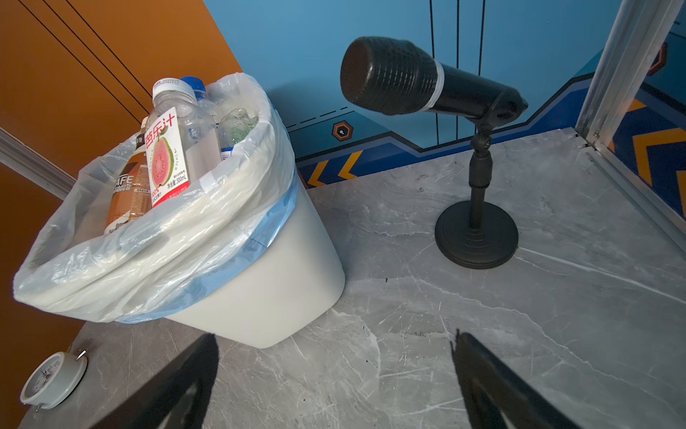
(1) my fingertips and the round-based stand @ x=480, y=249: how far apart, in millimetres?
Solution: 337 mm.
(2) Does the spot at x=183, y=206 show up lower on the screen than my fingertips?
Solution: No.
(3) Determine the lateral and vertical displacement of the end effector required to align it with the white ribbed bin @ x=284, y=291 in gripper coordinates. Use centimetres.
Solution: Left by 6.0 cm, then down by 13.3 cm.
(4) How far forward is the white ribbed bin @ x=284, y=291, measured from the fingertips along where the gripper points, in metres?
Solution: 0.162 m.
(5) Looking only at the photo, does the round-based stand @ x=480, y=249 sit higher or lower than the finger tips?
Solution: Higher.
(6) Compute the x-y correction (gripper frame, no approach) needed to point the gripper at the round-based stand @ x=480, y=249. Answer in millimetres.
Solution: Right by 217 mm, then down by 123 mm.
